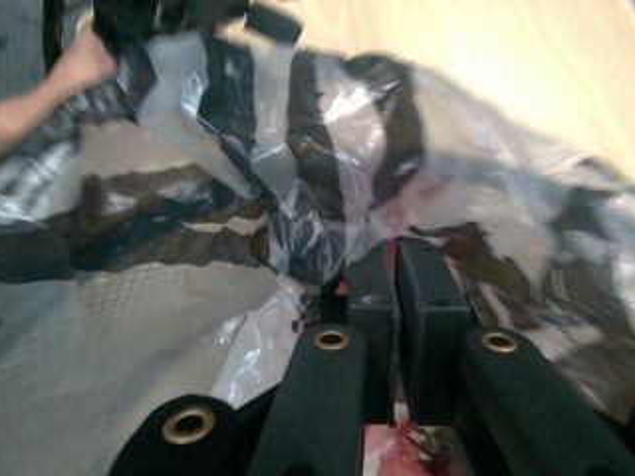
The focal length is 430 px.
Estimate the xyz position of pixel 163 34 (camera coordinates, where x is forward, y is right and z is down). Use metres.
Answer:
(0.267, -0.093, -0.124)

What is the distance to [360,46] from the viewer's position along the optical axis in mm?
440

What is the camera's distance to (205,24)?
0.30m

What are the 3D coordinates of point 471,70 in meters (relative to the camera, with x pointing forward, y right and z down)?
(0.437, 0.160, -0.174)

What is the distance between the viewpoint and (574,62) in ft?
1.46

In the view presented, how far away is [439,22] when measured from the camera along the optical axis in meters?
0.45

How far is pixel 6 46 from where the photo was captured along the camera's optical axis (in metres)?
1.34

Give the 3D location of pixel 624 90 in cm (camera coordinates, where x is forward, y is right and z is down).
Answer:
(43.8, 32.9, -15.9)

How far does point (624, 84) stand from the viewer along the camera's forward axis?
440 mm

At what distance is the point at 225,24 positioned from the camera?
31.3 cm

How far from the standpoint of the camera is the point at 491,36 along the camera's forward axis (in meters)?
0.45

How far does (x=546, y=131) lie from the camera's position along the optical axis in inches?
16.55
